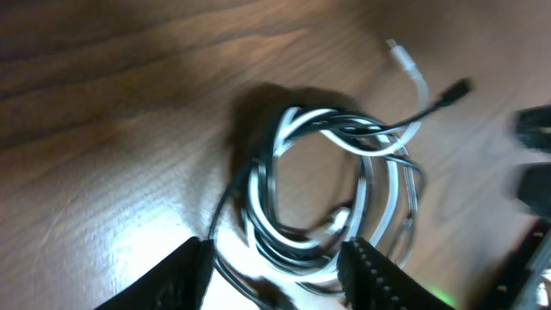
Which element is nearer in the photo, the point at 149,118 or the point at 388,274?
the point at 388,274

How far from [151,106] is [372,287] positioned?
0.387 ft

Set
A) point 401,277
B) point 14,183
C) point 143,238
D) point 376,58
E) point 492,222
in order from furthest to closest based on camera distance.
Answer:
point 492,222
point 376,58
point 143,238
point 14,183
point 401,277

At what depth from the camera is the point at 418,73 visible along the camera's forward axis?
0.225 metres

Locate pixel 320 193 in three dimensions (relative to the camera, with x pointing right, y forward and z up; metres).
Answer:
(0.030, 0.193, -0.026)

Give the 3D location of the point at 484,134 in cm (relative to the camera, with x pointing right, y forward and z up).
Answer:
(22.0, 29.5, 2.2)

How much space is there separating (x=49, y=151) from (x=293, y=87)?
12.4 cm

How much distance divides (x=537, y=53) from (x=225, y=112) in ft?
1.287

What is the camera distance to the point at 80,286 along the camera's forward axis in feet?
0.421

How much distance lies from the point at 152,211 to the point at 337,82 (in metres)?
0.136

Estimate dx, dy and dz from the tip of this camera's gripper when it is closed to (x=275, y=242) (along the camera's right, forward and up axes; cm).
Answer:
(0.0, 6.9, -1.7)

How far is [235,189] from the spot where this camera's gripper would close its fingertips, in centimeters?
7.0

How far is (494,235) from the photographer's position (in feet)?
1.139

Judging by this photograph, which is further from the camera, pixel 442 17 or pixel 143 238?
pixel 442 17

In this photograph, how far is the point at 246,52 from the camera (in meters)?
0.151

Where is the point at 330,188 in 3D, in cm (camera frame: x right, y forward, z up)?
(3.7, 19.6, -2.3)

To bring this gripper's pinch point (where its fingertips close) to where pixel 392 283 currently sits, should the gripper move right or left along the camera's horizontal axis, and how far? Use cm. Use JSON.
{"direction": "right", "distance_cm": 2.8}

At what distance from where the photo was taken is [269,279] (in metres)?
0.182

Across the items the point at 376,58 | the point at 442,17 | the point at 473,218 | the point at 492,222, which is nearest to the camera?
the point at 376,58

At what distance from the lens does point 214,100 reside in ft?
0.480

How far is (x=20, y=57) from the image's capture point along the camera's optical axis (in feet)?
0.348

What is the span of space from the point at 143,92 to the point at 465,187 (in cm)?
31.2

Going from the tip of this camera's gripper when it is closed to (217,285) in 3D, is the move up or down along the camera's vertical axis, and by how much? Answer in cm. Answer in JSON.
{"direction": "down", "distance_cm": 4.3}

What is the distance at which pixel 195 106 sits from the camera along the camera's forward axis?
5.59 inches

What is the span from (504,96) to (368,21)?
8.70 inches

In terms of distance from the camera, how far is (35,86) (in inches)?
4.32

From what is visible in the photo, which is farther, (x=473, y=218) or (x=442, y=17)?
(x=473, y=218)
